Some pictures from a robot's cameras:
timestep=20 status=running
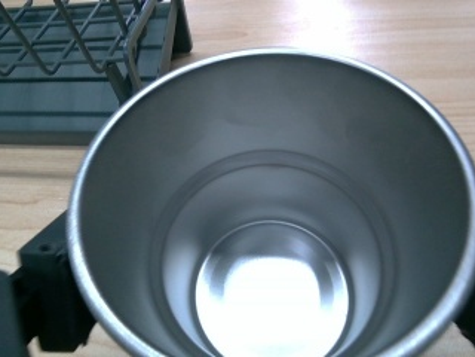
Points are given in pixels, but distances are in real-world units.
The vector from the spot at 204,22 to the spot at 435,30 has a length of 17.0 centimeters.
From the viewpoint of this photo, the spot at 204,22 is 26.2 centimeters away.
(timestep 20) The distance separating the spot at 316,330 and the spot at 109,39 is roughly 18.9 centimeters.
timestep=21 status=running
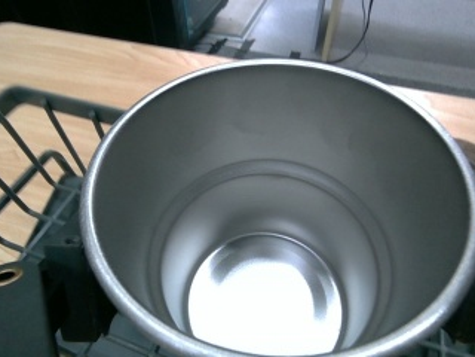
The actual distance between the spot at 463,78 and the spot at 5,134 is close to 175.3 centimeters.
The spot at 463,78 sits 145.6 centimeters from the camera.
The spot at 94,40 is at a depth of 38.6 centimeters.
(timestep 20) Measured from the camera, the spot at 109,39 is 19.2 centimeters away.
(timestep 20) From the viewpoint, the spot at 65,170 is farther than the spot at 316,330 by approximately 8.4 centimeters.
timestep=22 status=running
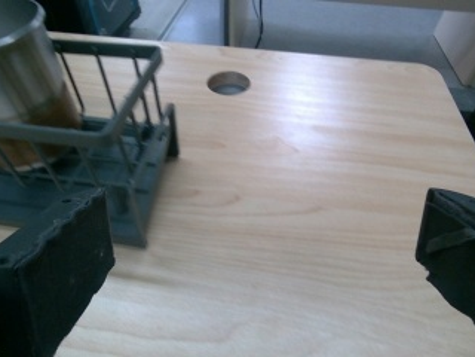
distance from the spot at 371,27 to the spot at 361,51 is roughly 33.7 centimeters
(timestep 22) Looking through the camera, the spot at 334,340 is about 19.1 centimeters away.
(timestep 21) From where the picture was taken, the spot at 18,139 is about 15.6 centimeters away.
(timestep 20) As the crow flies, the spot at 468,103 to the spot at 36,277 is 21.3 centimeters.
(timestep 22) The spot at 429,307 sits 20.4 centimeters from the camera.
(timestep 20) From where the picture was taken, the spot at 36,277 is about 6.3 centimeters away.
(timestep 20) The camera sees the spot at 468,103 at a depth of 17.8 centimeters.
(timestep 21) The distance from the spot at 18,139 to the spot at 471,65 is 189.8 centimeters.
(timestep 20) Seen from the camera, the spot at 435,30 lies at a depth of 22.0 centimeters.
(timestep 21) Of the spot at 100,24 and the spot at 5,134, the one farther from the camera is the spot at 100,24.
